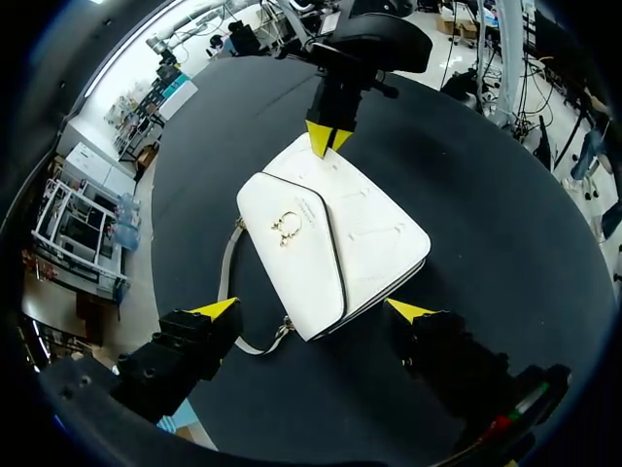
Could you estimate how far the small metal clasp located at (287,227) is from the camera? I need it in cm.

Close to 19.6 cm.

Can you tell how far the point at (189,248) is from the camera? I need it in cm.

Approximately 34.2 cm.

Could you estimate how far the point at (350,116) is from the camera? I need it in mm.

Roughly 191 mm from the viewpoint.

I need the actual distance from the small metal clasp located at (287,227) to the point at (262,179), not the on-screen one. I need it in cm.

I'd say 7.8 cm.

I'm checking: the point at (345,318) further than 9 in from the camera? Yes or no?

No

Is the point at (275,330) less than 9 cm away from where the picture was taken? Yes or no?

No

